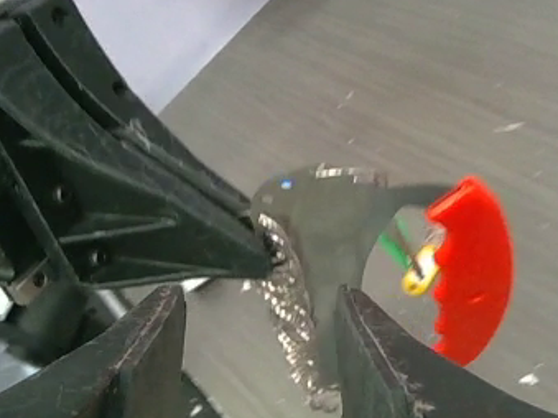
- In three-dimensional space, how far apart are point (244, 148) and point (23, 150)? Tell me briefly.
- Just about 54.7 cm.
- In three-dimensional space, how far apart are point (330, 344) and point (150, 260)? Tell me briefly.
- Just about 7.4 cm.
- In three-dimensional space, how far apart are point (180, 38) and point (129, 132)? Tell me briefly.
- Just about 71.6 cm.
